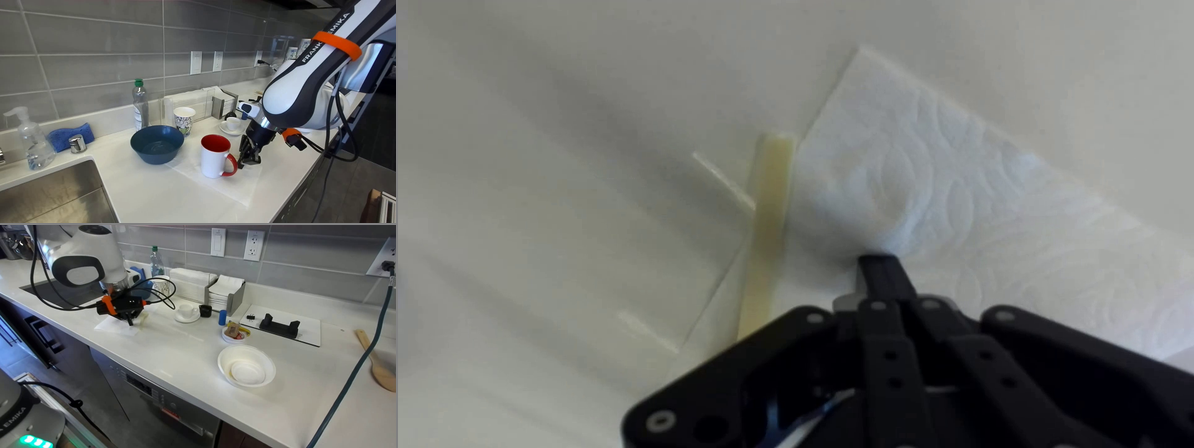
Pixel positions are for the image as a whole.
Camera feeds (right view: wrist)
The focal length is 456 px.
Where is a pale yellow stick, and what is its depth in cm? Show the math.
Pixel: (772, 206)
Endpoints: (751, 237), (784, 240)
Apparent span = √((784 - 751)² + (240 - 237)²) = 33 px
Real span ≈ 1.2 cm
Distance = focal length · real span / apparent span = 456 · 1.2 / 33 = 16.6 cm
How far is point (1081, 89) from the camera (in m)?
0.135
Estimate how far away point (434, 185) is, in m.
0.153
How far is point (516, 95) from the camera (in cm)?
13.6
